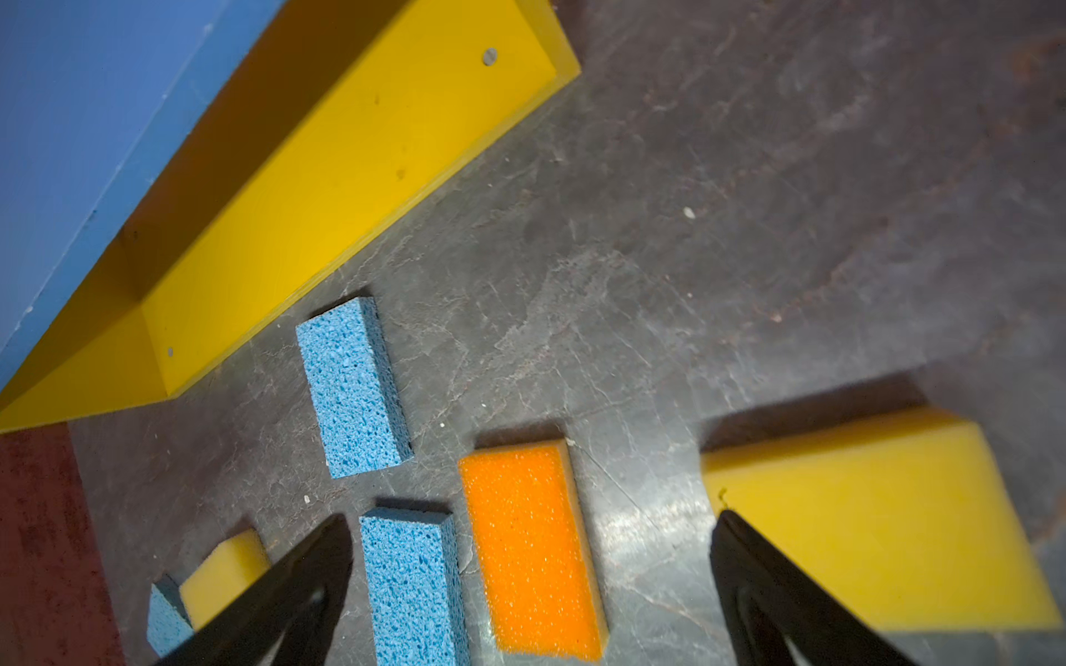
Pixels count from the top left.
Of the blue sponge at pixel (342, 343) and the orange sponge at pixel (546, 609), the camera is closer to the orange sponge.
Measured end to end, the blue sponge at pixel (342, 343) is approximately 11.7 cm.
As the crow flies, the thick yellow sponge at pixel (879, 500) to the blue sponge at pixel (342, 343) is 31.5 cm.
Looking through the camera, the blue board at pixel (116, 72) is about 14.3 cm away.
